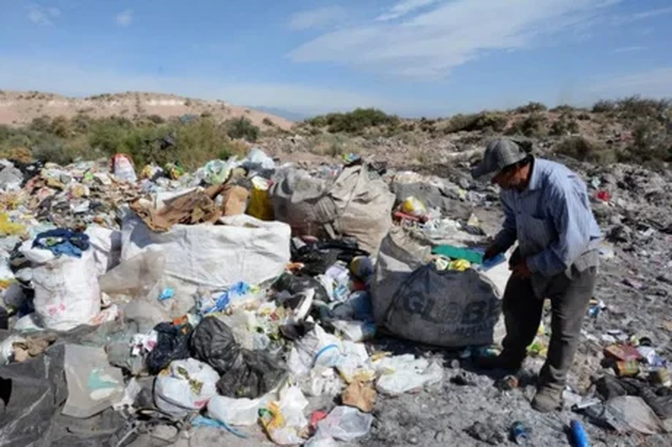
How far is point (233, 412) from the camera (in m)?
2.598
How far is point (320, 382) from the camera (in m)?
2.891
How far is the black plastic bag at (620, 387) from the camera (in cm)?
283.2
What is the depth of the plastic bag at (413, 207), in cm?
537.5
